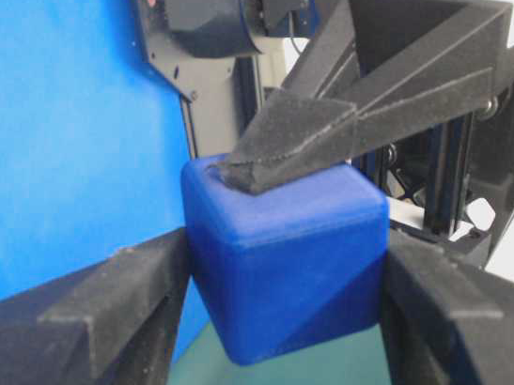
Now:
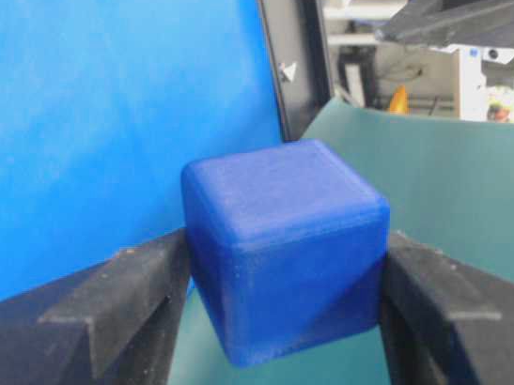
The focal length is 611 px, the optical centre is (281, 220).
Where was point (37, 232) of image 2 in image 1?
out of view
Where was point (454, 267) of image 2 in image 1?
on the gripper
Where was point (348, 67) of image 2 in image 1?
hidden
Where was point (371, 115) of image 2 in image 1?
hidden
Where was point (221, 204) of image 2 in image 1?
moved
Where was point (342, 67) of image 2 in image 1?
hidden
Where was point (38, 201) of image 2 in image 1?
out of view
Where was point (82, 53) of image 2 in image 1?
out of view
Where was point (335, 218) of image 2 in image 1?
moved
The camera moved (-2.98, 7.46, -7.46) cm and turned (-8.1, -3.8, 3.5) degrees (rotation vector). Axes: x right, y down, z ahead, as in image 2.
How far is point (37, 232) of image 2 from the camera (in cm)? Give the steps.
In image 1: out of view, so can't triangulate
Depth ≈ 45.2 cm
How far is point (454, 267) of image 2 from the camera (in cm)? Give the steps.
In image 1: it moves with the camera, so can't triangulate
Depth ≈ 11.8 cm
